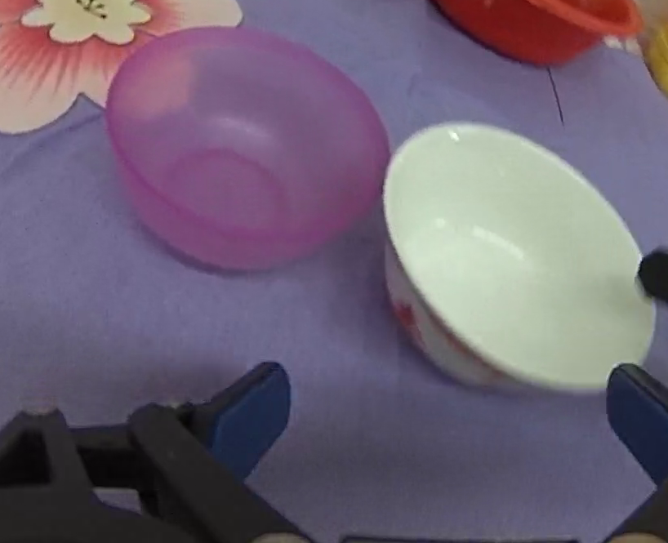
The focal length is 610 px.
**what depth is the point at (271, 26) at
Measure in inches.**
12.1

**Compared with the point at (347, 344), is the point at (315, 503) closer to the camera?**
yep

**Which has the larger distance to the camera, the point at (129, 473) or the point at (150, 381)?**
point at (150, 381)

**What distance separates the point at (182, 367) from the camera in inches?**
7.5

